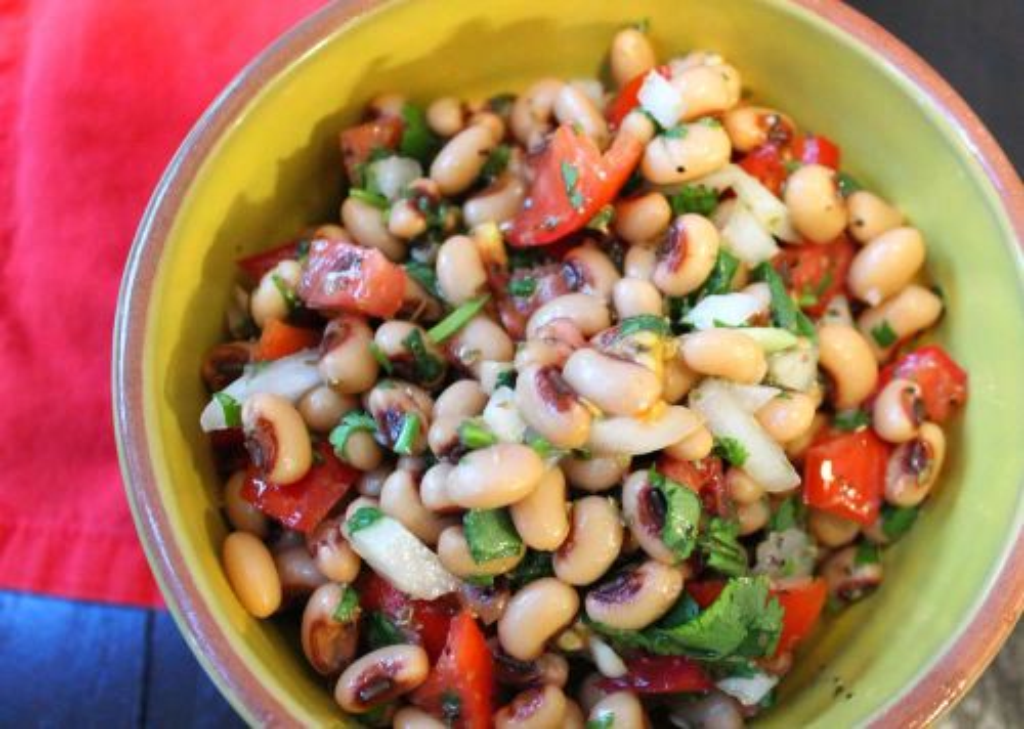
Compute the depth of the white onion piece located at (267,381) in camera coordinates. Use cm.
21.3
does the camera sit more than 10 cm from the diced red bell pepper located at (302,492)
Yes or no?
Yes.
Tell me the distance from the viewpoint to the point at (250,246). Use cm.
22.4
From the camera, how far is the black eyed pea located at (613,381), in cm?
19.4
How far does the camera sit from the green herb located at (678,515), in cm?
19.5
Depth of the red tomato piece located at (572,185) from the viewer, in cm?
21.3
